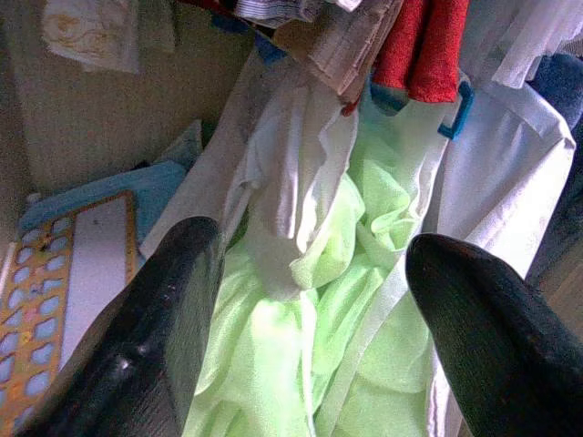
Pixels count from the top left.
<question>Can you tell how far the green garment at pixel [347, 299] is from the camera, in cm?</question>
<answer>42.2 cm</answer>
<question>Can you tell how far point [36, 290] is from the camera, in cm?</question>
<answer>55.2 cm</answer>
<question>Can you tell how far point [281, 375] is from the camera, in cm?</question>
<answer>36.1 cm</answer>
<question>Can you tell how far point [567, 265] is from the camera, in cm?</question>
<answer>53.3 cm</answer>
